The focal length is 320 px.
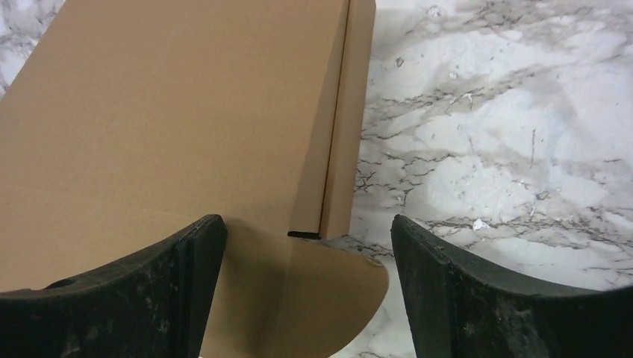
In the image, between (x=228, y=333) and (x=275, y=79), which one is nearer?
(x=228, y=333)

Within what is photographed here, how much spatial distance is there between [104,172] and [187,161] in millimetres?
54

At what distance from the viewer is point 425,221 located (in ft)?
0.762

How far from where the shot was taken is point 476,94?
229 mm

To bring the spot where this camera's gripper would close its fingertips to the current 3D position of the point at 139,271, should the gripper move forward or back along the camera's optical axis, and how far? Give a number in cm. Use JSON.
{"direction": "back", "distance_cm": 6.7}

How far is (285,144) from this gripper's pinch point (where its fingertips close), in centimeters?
4.3

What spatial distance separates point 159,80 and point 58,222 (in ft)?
0.326

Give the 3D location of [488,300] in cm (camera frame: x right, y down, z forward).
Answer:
(3.4, 2.4, 6.4)

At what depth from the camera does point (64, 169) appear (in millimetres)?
191

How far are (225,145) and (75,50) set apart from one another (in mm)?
153

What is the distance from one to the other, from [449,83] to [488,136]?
0.156ft

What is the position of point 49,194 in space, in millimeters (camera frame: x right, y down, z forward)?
(-157, 8, 187)

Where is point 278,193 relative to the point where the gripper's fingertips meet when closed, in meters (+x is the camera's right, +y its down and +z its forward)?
(-0.014, -0.013, 0.008)

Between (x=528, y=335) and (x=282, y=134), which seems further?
(x=282, y=134)

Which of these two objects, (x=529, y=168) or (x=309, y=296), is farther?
(x=529, y=168)

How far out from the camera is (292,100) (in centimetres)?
17.4

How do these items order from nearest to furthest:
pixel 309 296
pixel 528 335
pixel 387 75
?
pixel 528 335, pixel 309 296, pixel 387 75

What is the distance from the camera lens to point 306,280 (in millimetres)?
143

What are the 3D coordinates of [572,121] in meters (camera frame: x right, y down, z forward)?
(0.166, -0.039, 0.209)

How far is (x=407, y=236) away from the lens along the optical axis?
4.77 inches

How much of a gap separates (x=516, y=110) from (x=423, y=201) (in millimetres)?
88

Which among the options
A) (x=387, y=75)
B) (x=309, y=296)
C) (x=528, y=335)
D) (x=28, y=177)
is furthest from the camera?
(x=387, y=75)

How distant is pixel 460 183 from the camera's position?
0.746 ft

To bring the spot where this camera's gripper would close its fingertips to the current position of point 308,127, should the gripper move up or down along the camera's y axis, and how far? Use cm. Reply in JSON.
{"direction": "up", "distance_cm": 4.6}

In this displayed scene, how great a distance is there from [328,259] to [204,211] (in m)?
0.066

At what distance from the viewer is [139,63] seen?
206mm

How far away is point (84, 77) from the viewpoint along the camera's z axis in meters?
0.214
